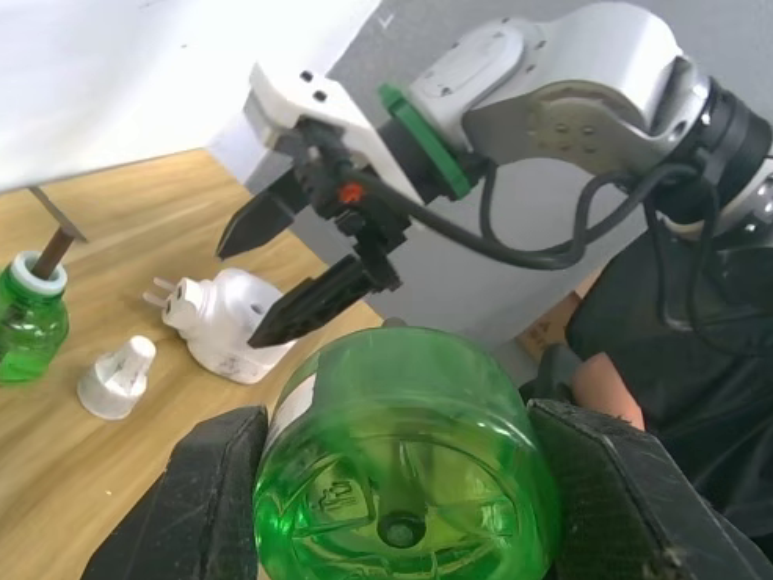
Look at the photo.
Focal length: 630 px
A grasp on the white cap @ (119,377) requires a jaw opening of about 1 inch.
